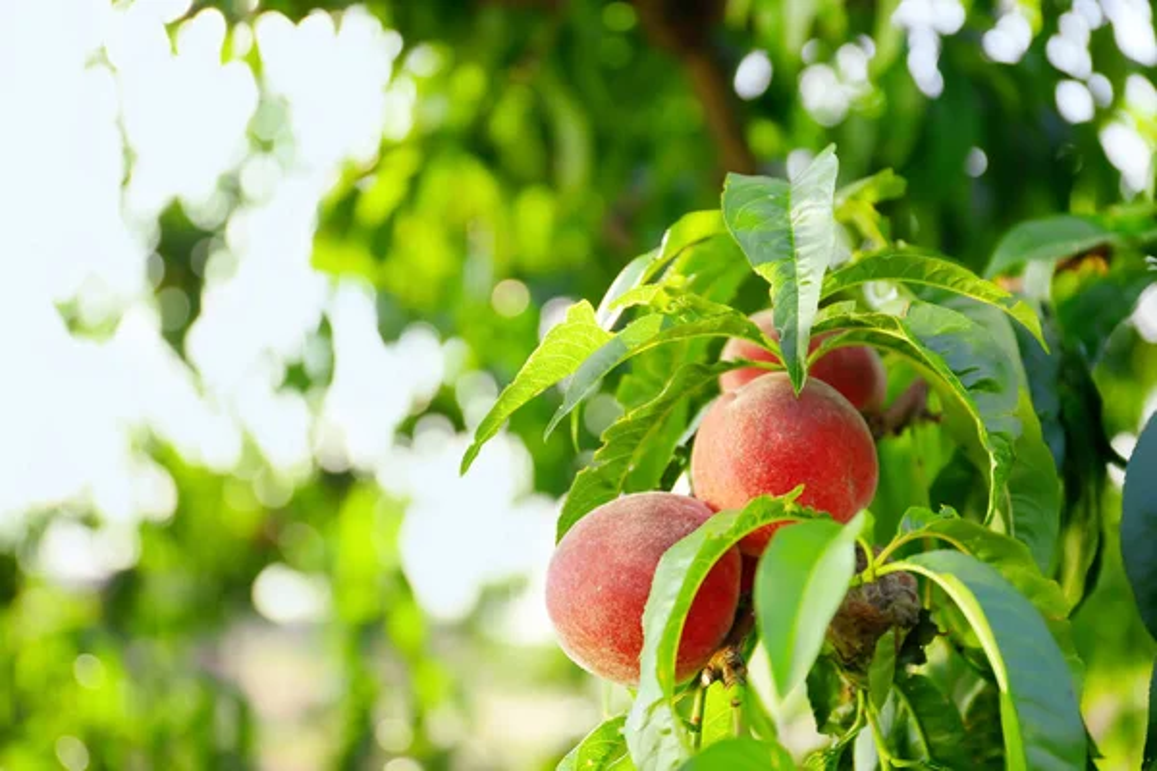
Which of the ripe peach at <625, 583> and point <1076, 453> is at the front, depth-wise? Closer: the ripe peach at <625, 583>
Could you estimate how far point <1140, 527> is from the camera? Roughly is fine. I'd estimate 692 mm.
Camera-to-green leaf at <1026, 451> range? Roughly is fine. About 692 mm.
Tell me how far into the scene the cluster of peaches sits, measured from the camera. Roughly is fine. 671 mm or so.
